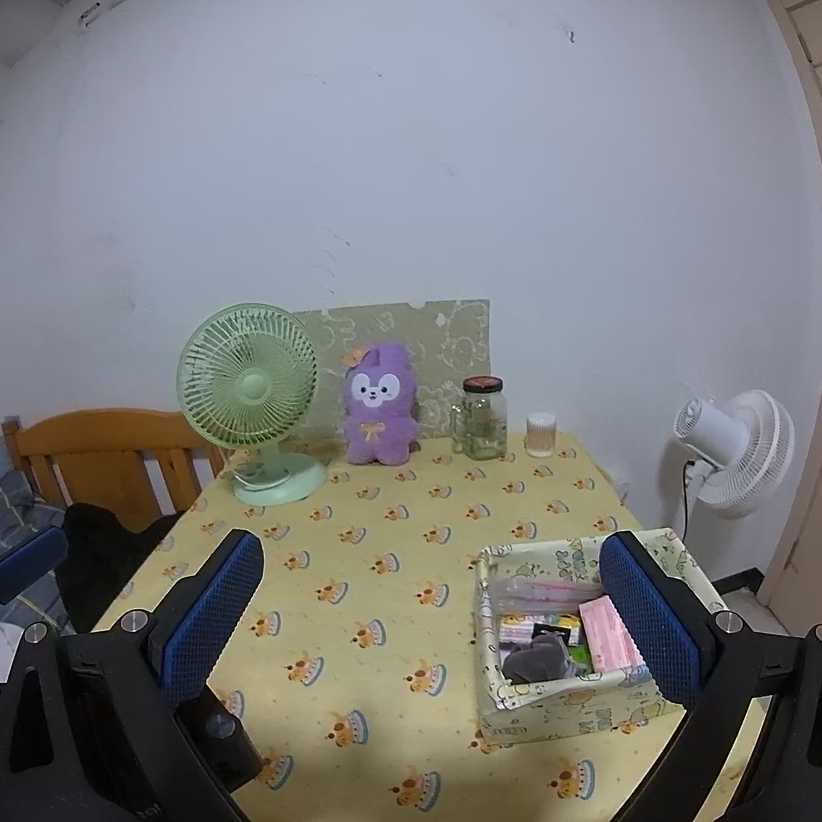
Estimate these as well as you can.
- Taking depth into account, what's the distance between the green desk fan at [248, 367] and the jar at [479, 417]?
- about 0.397 m
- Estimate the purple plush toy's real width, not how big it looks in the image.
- about 0.123 m
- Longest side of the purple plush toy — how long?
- about 0.219 m
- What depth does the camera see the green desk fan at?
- about 0.512 m
